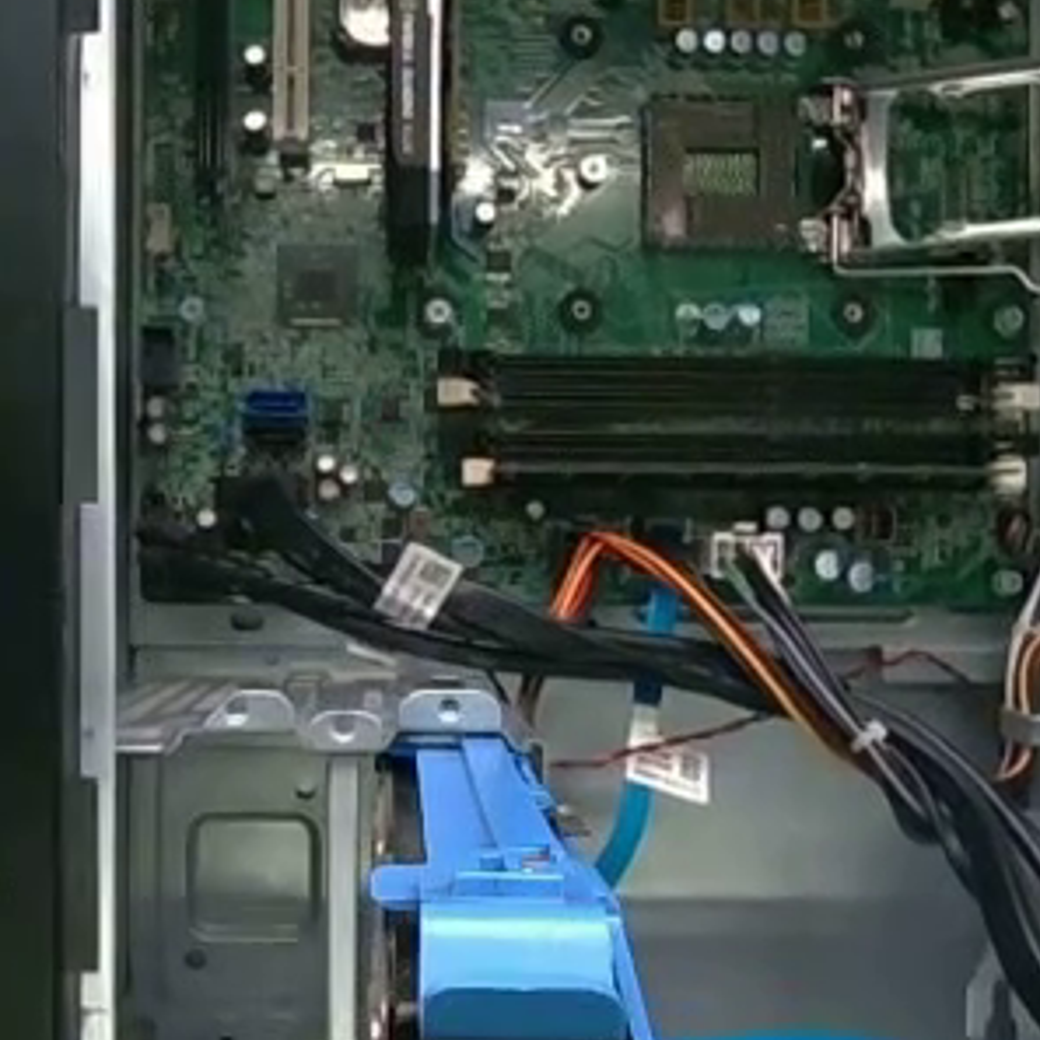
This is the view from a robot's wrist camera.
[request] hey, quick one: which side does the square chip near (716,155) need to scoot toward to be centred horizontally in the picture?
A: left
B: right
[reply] A
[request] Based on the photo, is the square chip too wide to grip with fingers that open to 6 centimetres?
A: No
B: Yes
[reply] A
